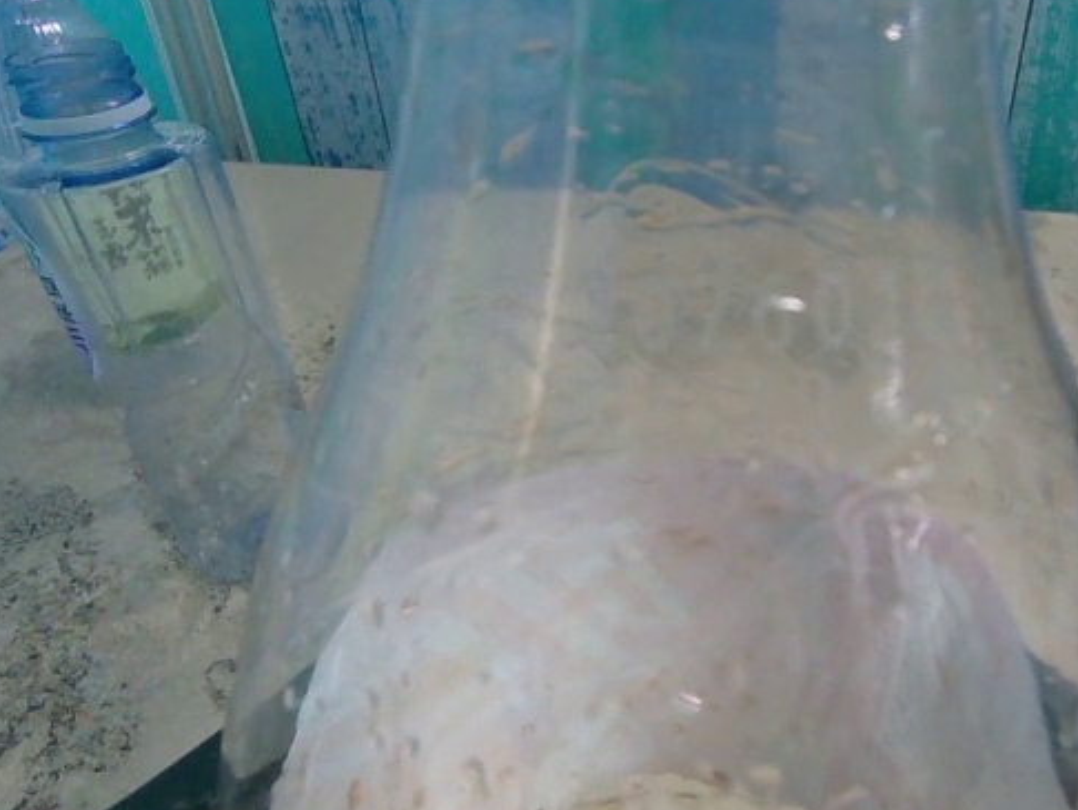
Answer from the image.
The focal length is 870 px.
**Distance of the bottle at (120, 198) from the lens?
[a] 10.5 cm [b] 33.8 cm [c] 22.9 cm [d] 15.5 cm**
c

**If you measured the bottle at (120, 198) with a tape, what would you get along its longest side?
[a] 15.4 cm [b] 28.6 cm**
a

